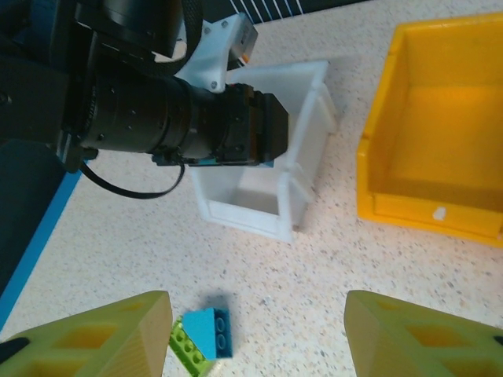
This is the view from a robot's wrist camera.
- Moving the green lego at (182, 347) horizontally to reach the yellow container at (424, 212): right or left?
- Right
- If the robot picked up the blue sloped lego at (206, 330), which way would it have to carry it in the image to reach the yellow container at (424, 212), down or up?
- Up
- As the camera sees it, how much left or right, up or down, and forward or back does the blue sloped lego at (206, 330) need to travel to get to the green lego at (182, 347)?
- 1.2 in to the left / 1.3 in down / 1.1 in forward
